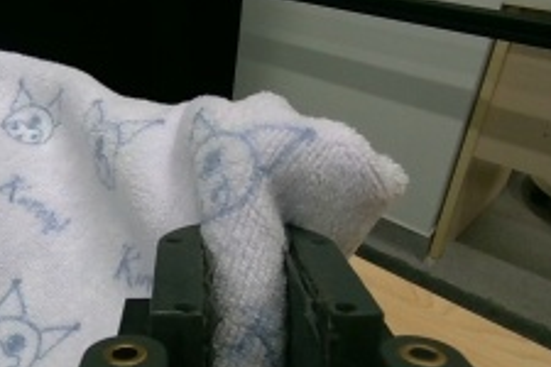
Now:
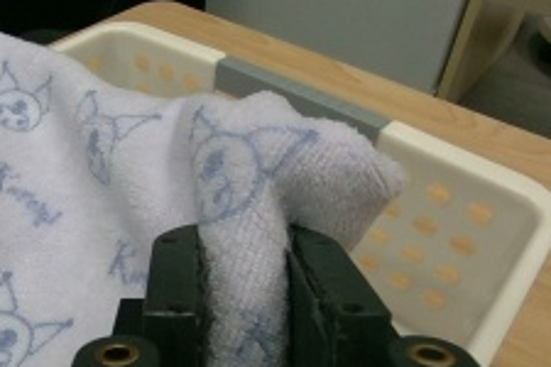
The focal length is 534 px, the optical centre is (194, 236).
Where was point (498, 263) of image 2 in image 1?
out of view
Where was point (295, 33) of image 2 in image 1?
hidden
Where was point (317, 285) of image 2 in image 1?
on the gripper
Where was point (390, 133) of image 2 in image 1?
hidden
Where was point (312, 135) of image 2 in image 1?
moved
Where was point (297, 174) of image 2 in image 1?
moved
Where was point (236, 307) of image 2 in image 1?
moved
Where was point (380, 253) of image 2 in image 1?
out of view
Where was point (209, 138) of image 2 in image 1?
moved
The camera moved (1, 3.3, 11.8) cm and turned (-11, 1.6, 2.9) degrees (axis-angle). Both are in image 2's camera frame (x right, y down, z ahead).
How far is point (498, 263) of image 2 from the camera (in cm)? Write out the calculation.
In image 1: out of view, so can't triangulate
Depth: about 18.3 cm
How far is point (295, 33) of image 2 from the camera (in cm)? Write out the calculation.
In image 1: hidden, so can't triangulate
Depth: about 140.0 cm
